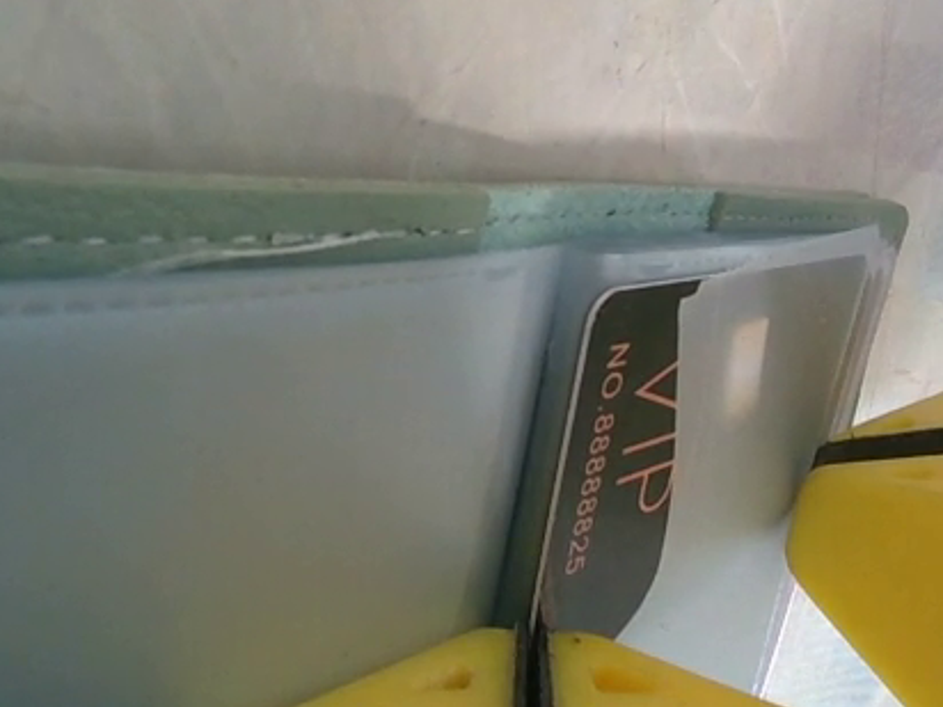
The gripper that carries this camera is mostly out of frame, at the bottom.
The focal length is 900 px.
**Is the arm lined up on the dark card at pixel (628, 451), give or take 1 cm?**
no

**What's the along-axis gap between the gripper tips and the dark card at pixel (628, 451)?**
1.5 cm

